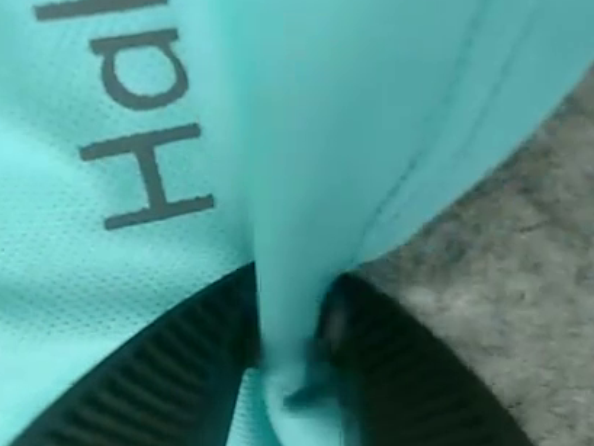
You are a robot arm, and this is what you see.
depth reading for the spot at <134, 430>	9.0cm
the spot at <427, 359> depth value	10.3cm
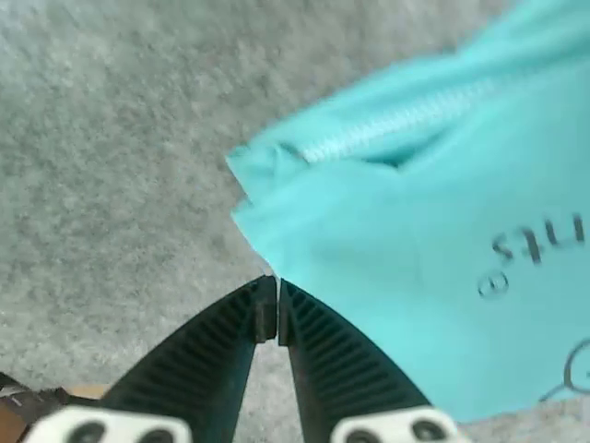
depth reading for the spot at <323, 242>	16.0cm
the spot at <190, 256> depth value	17.9cm
